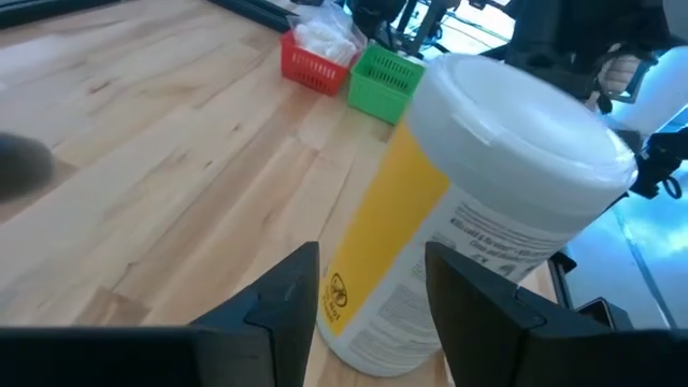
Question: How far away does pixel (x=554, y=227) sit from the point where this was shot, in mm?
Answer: 151 millimeters.

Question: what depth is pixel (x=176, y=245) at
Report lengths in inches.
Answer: 11 inches.

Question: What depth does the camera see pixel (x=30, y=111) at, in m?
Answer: 0.34 meters.

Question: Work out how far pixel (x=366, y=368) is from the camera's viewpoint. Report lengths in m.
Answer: 0.26 meters.

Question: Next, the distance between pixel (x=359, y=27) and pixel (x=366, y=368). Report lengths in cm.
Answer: 57 centimeters.

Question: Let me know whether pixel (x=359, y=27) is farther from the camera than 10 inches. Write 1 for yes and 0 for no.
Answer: 1

